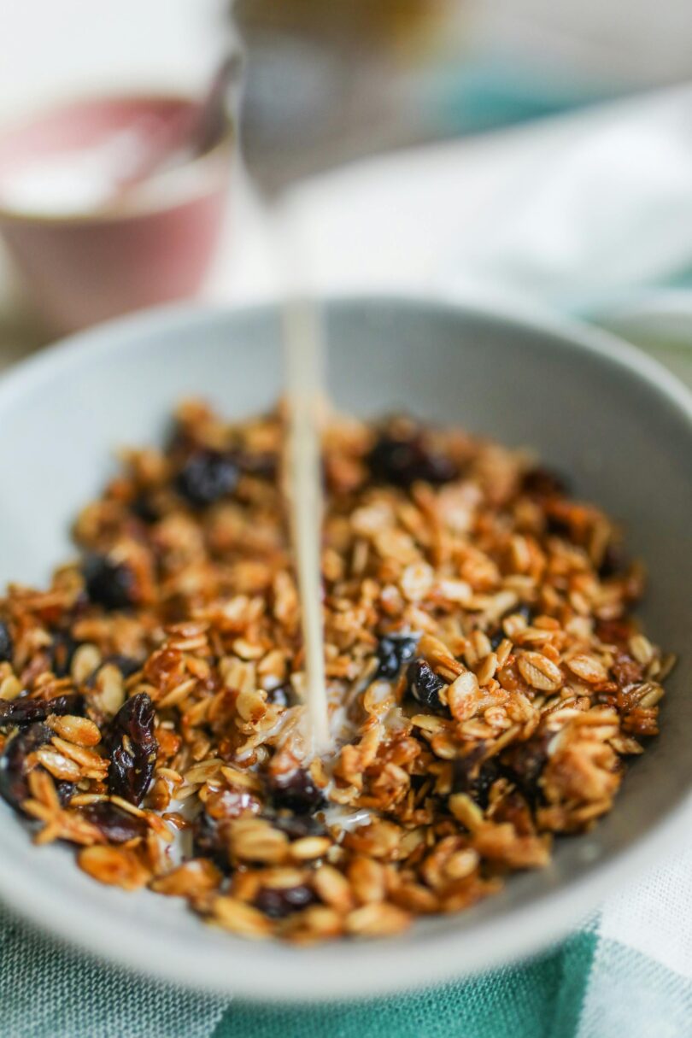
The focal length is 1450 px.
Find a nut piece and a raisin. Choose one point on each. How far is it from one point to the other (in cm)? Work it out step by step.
Nut piece: pixel (113, 867), depth ≈ 21.8 cm
Raisin: pixel (131, 748), depth ≈ 23.2 cm
Difference across the image ≈ 1.6 cm
Depth difference = 23.2 − 21.8 = 1.4 cm
Straight-line distance = √(difference across the image² + depth difference²) = √(1.6² + 1.4²) = 2.1 cm
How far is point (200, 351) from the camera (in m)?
0.308
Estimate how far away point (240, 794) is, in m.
0.226
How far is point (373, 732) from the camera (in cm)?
23.0
